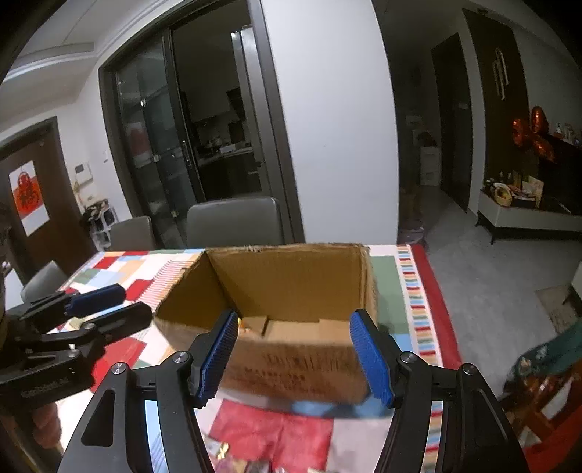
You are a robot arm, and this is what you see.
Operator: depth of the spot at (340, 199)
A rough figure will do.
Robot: 128 cm
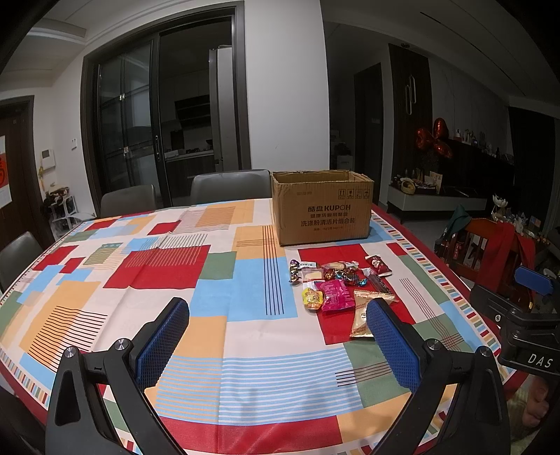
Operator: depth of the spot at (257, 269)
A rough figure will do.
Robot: 43 cm
